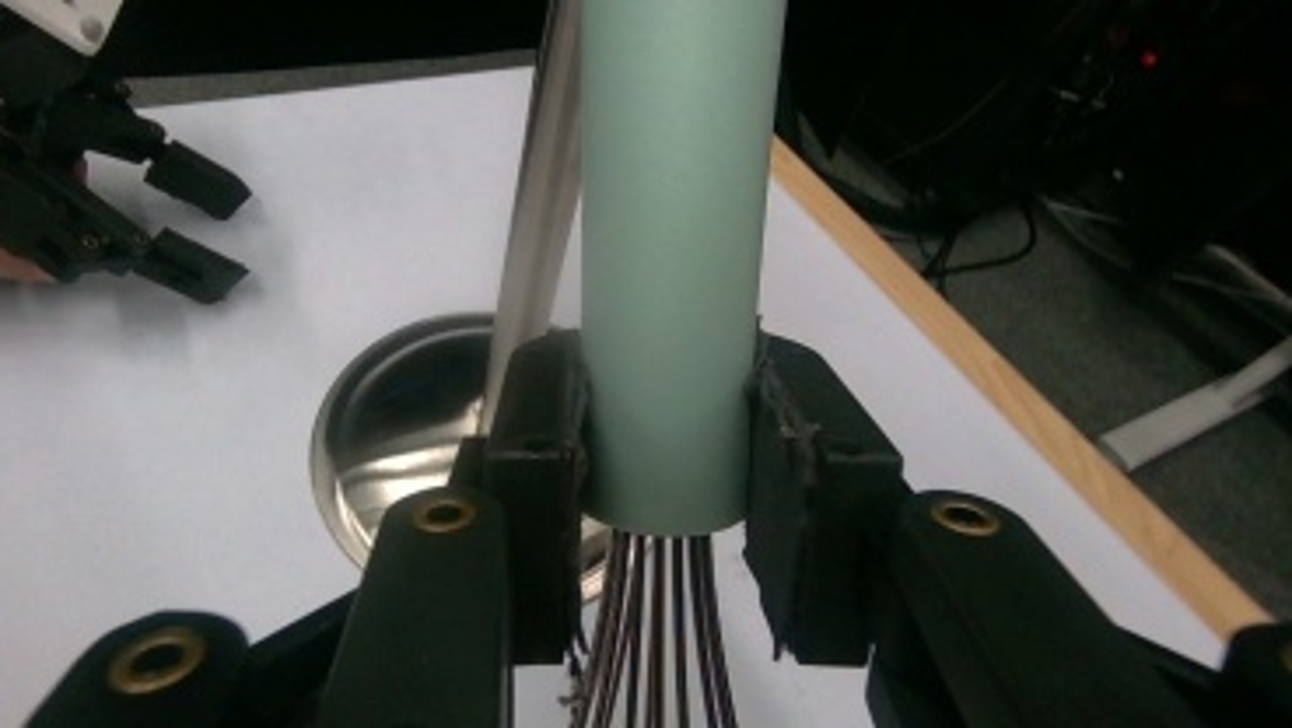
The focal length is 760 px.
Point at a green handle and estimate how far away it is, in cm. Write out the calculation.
Pixel: (677, 243)
Endpoints: (582, 239), (761, 239)
Size in pixels = 761 - 582 = 179 px
Physical size ≈ 2.2 cm
Depth = focal length * physical size / size in pixels = 760 * 2.2 / 179 = 9.3 cm
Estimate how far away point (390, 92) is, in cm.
46.4
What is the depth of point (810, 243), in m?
0.45
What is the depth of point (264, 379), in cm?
31.9
